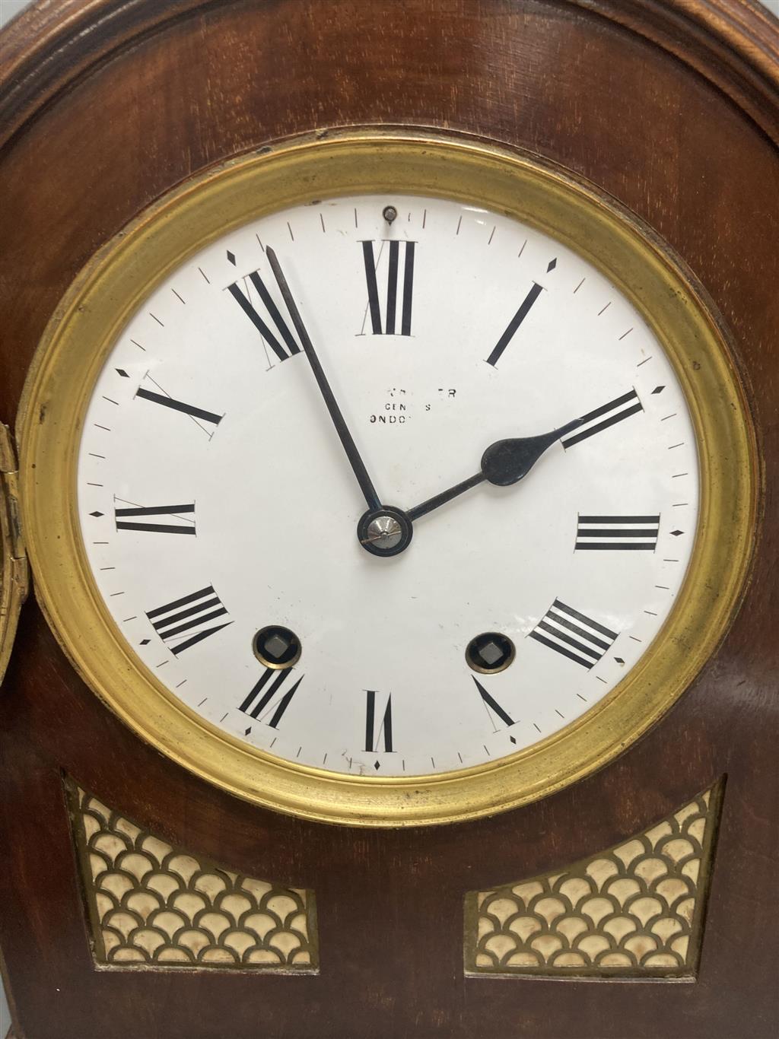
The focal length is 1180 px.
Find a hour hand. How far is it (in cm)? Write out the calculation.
Position in the image: (500, 465)
Edges: (408, 517), (585, 417)
Size in the image = √((585 − 408)² + (517 − 417)²) = 203 px
True size ≈ 5.6 cm
Distance from the camera = focal length × true size / size in the image = 1180 × 5.6 / 203 = 32.6 cm
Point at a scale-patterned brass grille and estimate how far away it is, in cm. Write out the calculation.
Position in the image: (605, 907)
Edges: (465, 961), (708, 868)
Size in the image = √((708 − 465)² + (961 − 868)²) = 260 px
True size ≈ 8.1 cm
Distance from the camera = focal length × true size / size in the image = 1180 × 8.1 / 260 = 36.8 cm
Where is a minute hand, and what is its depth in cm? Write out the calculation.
Position in the image: (325, 386)
Edges: (267, 247), (375, 507)
Size in the image = √((375 − 267)² + (507 − 247)²) = 282 px
True size ≈ 7.7 cm
Distance from the camera = focal length × true size / size in the image = 1180 × 7.7 / 282 = 32.2 cm
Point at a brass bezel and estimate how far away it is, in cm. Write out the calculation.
Position in the image: (408, 176)
Edges: (24, 409), (751, 513)
Size in the image = √((751 − 24)² + (513 − 409)²) = 734 px
True size ≈ 20.3 cm
Distance from the camera = focal length × true size / size in the image = 1180 × 20.3 / 734 = 32.6 cm
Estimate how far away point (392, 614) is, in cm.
34.0
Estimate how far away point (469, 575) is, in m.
0.337
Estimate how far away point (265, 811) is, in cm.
35.8
